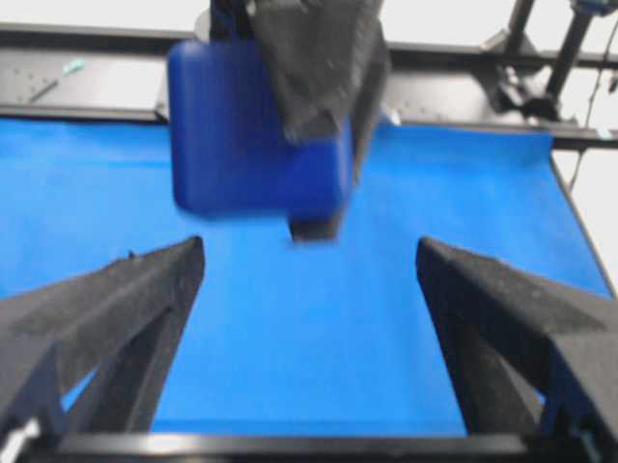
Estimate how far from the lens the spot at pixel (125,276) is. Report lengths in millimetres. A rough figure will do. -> 125 millimeters.
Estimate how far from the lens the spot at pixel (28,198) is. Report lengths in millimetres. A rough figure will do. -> 550 millimeters.
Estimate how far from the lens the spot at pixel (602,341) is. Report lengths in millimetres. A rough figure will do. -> 90 millimeters.
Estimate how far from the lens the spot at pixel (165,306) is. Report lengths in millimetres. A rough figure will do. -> 138 millimeters.
